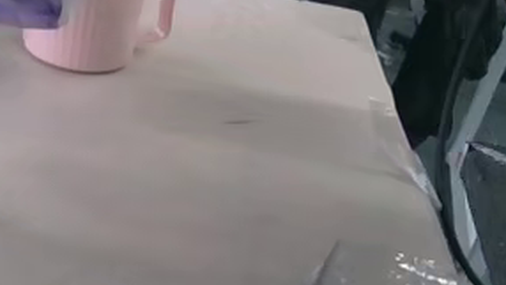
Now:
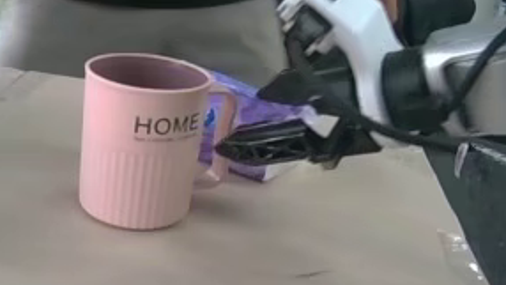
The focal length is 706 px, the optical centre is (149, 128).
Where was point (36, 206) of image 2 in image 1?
out of view
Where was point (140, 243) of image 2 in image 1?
[79, 83]
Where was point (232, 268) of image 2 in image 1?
[166, 110]
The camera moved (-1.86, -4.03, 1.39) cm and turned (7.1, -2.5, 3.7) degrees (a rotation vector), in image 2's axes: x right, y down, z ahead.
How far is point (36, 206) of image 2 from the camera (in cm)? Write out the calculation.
In image 1: out of view, so can't triangulate
Estimated depth ≈ 44.9 cm
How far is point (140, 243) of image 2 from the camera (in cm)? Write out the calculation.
In image 1: (79, 83)
Lens distortion: small
Corrected for the turn = (79, 83) rotated by (-7.1, 2.5, -3.7) degrees = (110, 174)
Disparity in y = 174 - 243 = -69 px
Pixels from centre = 174 - 128 = 46 px
Depth = (focal length · move down - pixels from centre · move ahead) / disparity = (706 · (-4.03) - 46 · 1.39) / (-69) = (-2845.18 - 63.94) / (-69) = -2909.12 / (-69) = 42.2 cm
